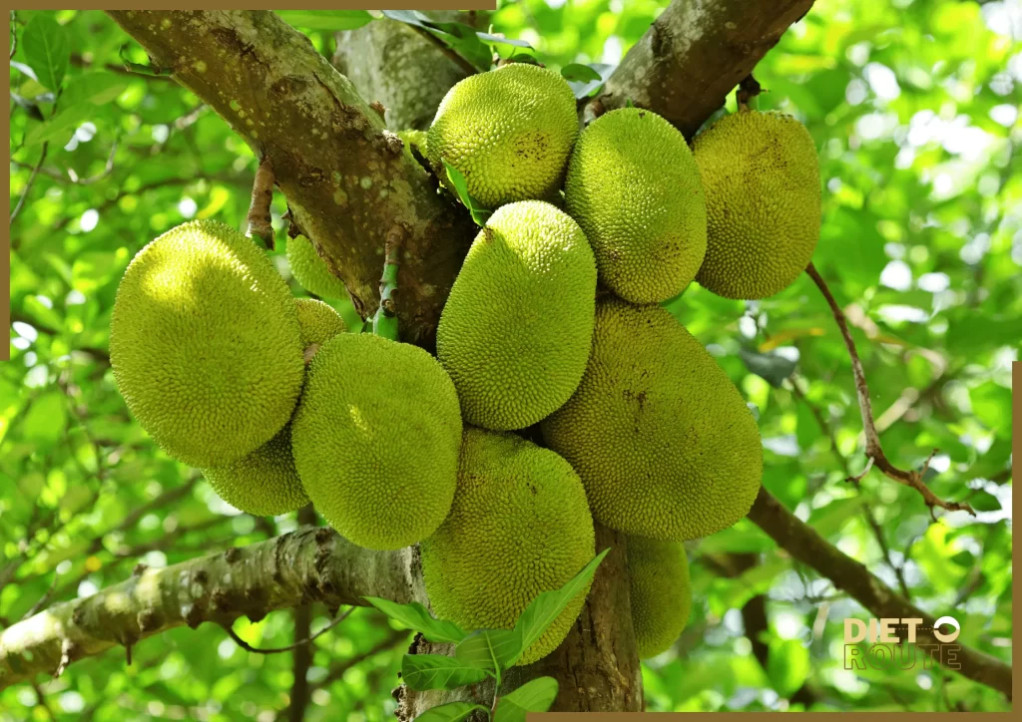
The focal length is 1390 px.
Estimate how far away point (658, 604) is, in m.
2.224
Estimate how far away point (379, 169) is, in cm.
205.1
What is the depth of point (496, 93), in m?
2.112
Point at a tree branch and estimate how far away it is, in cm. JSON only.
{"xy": [317, 152], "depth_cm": 201.7}
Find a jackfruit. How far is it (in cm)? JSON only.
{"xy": [207, 343], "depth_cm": 181.8}
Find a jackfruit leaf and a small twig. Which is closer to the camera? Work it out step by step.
Jackfruit leaf: pixel (552, 605), depth ~ 167.5 cm
Small twig: pixel (868, 422), depth ~ 219.9 cm
Compare the depths: 167.5 < 219.9
Answer: jackfruit leaf
